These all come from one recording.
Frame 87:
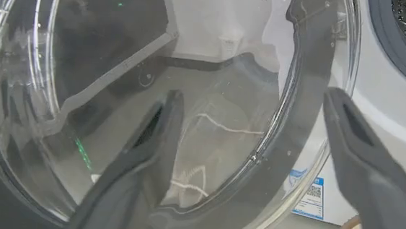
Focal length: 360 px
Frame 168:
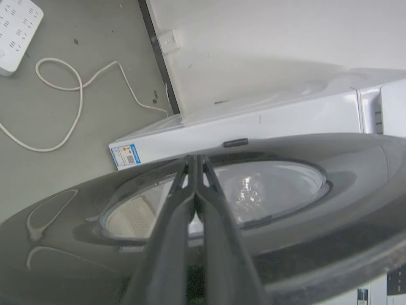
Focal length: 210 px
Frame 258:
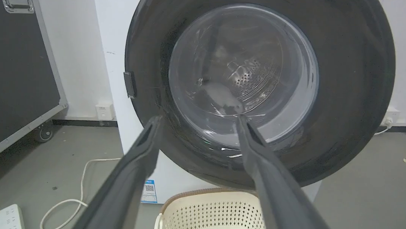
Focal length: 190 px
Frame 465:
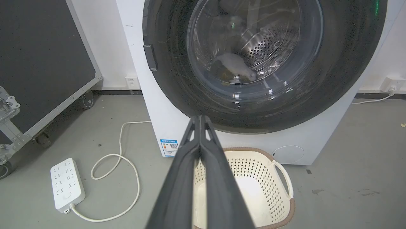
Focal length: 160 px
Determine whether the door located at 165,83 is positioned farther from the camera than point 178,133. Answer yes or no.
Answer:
No
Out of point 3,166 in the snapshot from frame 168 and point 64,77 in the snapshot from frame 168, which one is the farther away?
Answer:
Point 64,77 in the snapshot from frame 168
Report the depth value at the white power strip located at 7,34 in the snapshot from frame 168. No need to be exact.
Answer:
Around 48 cm
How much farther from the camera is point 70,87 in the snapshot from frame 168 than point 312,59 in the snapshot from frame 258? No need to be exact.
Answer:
26 cm
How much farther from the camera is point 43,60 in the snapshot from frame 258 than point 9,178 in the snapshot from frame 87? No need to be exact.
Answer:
68 cm
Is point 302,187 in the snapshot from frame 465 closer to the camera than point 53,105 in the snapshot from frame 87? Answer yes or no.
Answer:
No
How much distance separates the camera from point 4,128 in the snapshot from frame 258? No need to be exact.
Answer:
Around 74 cm
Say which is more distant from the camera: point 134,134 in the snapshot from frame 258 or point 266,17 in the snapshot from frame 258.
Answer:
Point 134,134 in the snapshot from frame 258
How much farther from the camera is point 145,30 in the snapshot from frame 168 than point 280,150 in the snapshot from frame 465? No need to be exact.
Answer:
46 cm
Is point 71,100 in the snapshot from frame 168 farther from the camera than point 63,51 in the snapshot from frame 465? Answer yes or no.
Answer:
No
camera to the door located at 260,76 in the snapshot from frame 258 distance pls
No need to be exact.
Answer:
Around 46 cm
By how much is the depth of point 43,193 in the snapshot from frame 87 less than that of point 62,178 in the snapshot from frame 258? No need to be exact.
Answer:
54 cm
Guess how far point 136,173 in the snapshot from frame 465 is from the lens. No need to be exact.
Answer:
Around 64 cm
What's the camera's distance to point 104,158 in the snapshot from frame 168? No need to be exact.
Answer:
Around 71 cm
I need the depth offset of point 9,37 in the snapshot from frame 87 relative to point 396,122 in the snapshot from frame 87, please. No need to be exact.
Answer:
Around -28 cm
